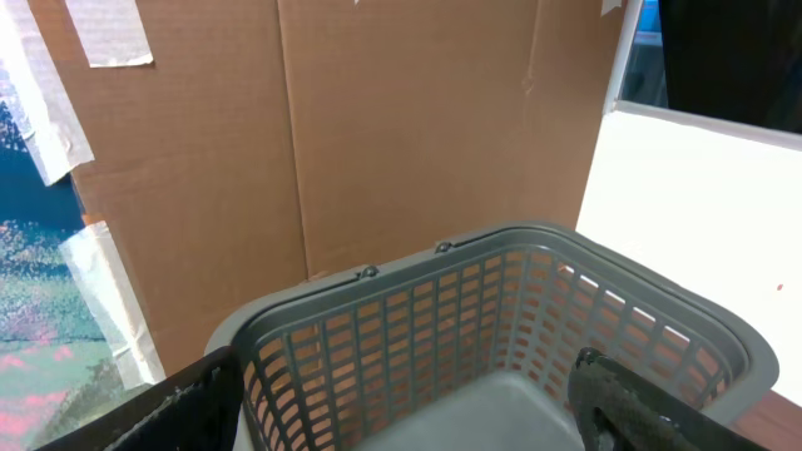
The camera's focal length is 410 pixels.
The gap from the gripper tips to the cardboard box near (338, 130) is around forty-two centimetres.
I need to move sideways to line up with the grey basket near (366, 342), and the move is four centimetres left.
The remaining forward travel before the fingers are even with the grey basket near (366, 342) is twenty-eight centimetres.
